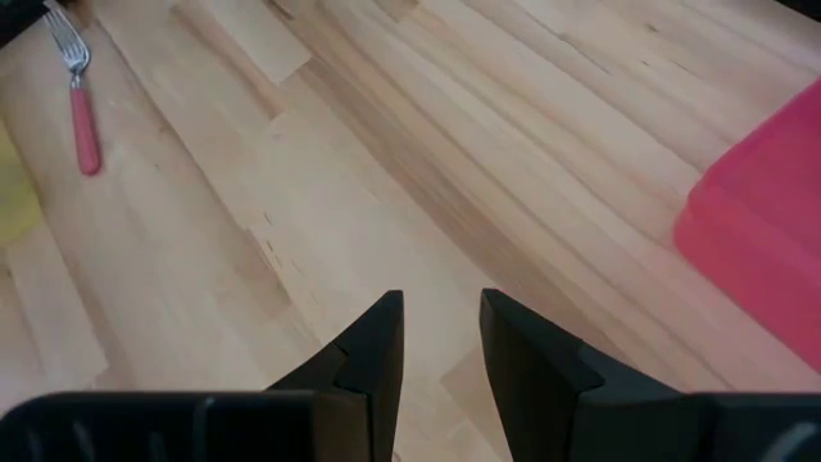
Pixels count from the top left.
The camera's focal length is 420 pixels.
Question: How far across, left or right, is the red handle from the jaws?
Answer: 29.6cm to the left

